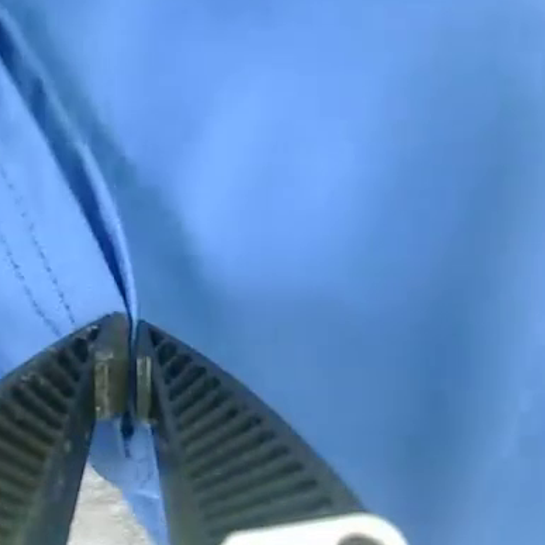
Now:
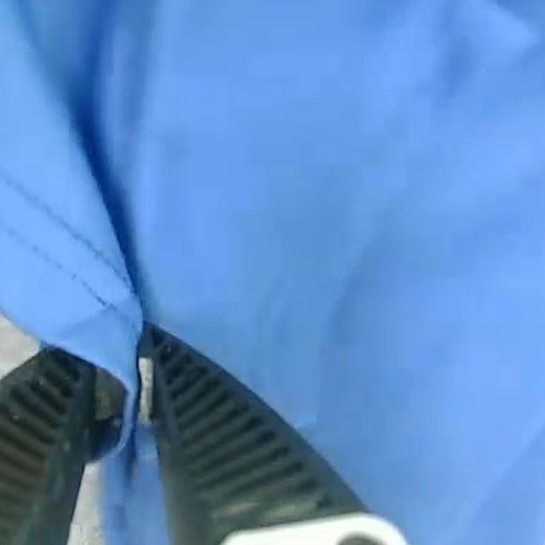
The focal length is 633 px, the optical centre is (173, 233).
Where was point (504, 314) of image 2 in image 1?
[435, 244]
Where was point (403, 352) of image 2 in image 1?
[345, 317]
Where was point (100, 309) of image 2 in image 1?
hidden
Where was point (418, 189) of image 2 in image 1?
[283, 162]
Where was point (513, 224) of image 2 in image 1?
[399, 156]
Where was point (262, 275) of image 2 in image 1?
[172, 297]
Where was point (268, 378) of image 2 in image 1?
hidden
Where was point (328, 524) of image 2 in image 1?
on the gripper
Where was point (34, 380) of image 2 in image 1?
on the gripper
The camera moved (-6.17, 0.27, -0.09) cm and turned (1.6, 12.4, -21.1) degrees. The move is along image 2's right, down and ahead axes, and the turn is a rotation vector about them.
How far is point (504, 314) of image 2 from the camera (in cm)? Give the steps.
In image 1: (435, 244)
Lens distortion: small
Without the rotation = (435, 244) rotated by (-1.6, -12.4, 21.1) degrees = (266, 324)
Parallax in x = 266 - 504 = -238 px
Pixels from centre = 266 - 173 = 93 px
Depth = (focal length · move right - pixels from centre · move ahead) / parallax = (633 · (-6.17) - 93 · (-0.09)) / (-238) = (-3905.61 - (-8.37)) / (-238) = -3897.24 / (-238) = 16.4 cm
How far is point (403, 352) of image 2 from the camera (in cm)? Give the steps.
In image 1: (345, 317)
Lens distortion: small
Without the rotation = (345, 317) rotated by (-1.6, -12.4, 21.1) degrees = (164, 363)
Parallax in x = 164 - 403 = -239 px
Pixels from centre = 164 - 173 = -9 px
Depth = (focal length · move right - pixels from centre · move ahead) / parallax = (633 · (-6.17) - (-9) · (-0.09)) / (-239) = (-3905.61 - 0.81) / (-239) = -3906.42 / (-239) = 16.3 cm
